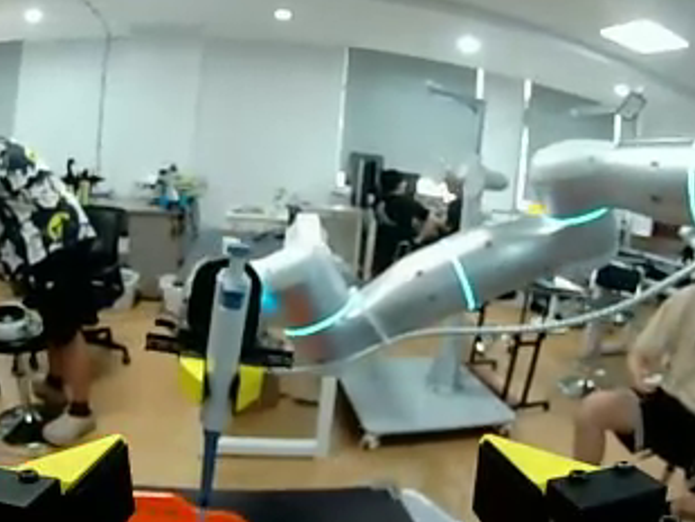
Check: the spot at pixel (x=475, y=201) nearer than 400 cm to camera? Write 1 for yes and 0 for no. 1
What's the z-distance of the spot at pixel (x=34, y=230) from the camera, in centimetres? 150.3 cm
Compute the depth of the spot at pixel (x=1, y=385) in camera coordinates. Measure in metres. 1.928 m
